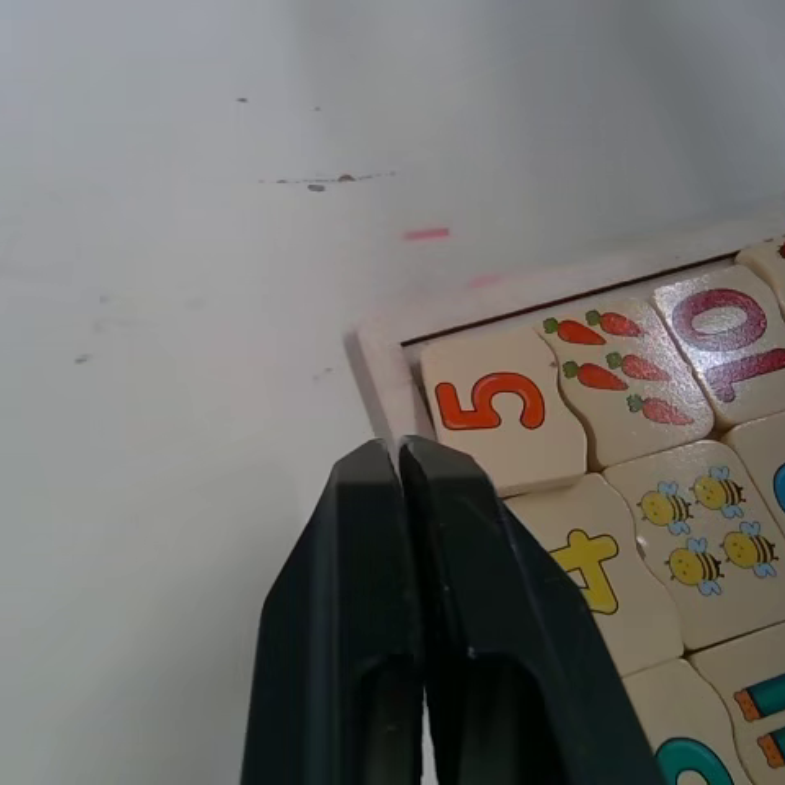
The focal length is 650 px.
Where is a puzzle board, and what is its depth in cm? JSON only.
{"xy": [653, 396], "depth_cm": 13.6}
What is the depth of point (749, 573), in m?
0.120
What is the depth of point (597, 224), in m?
0.159
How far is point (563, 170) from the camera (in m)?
0.167
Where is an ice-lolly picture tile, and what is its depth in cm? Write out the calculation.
Pixel: (754, 368)
Edges: (706, 274), (778, 410)
Apparent size = √((778 - 706)² + (410 - 274)²) = 154 px
Actual size ≈ 3.5 cm
Depth = focal length × actual size / apparent size = 650 × 3.5 / 154 = 14.8 cm
